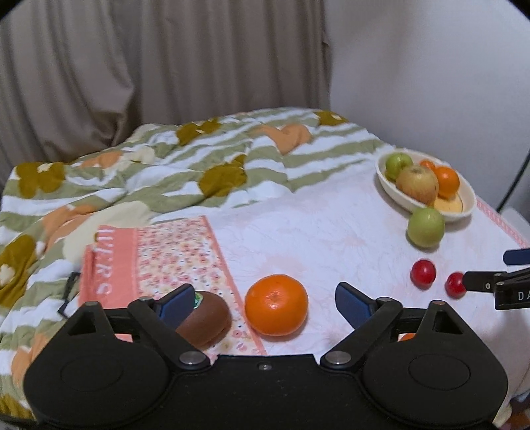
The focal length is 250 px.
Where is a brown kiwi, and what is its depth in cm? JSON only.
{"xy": [207, 319], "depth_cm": 20.4}
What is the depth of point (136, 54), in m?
0.851
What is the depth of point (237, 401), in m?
0.046
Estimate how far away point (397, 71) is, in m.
0.825
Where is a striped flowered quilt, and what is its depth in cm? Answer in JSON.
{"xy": [166, 172], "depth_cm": 75.6}
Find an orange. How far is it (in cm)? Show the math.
Position in the image: (277, 304)
Edges: (244, 306), (308, 306)
Span in the image = 308 - 244 = 64 px
Real span: about 5.7 cm
Distance = focal length * real span / span in the image = 250 * 5.7 / 64 = 22.3 cm
